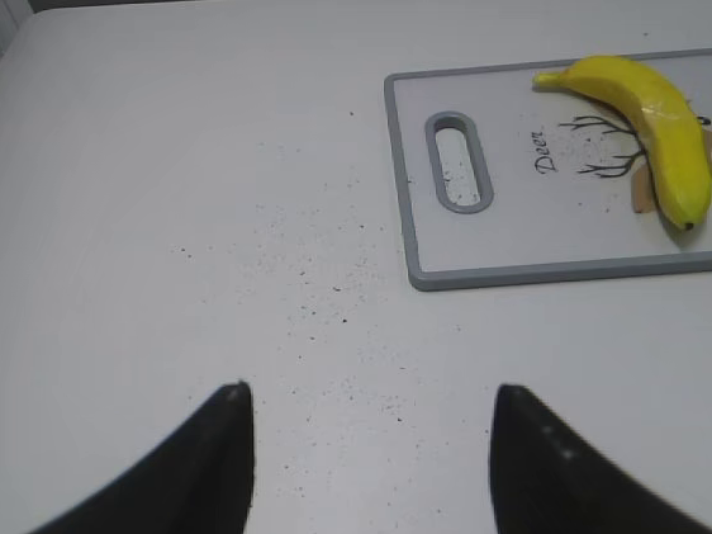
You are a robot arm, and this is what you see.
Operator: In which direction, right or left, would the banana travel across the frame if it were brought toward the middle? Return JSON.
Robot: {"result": "left"}
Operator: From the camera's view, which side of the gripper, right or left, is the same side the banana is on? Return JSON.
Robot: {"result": "right"}
